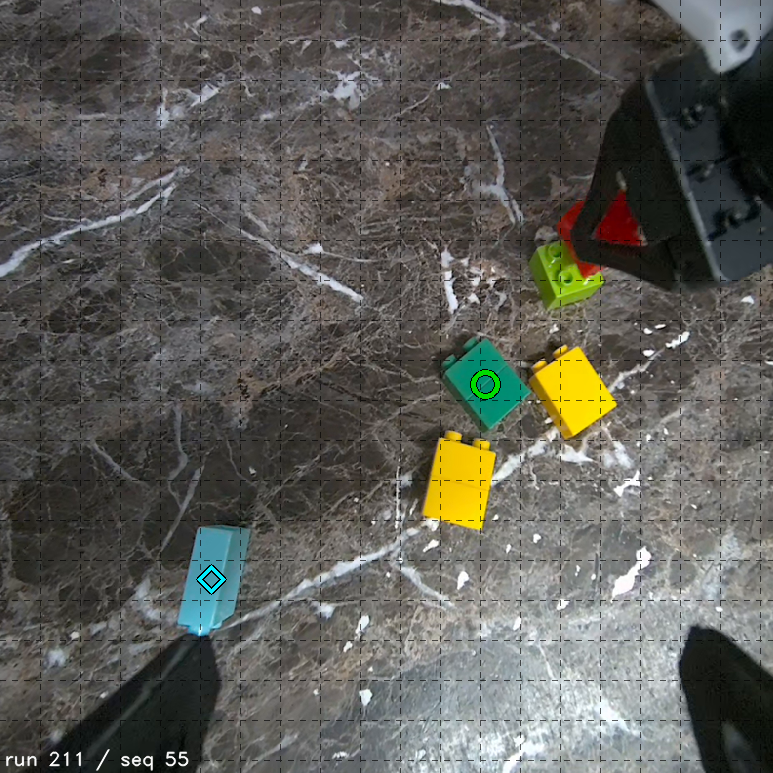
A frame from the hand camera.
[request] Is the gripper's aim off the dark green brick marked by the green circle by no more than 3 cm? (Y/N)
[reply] N
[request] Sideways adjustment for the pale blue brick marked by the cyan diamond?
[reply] left by 10.1 cm
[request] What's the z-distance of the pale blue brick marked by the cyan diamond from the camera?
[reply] roughly 21.4 cm
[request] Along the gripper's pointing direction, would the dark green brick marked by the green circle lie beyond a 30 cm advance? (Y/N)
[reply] N
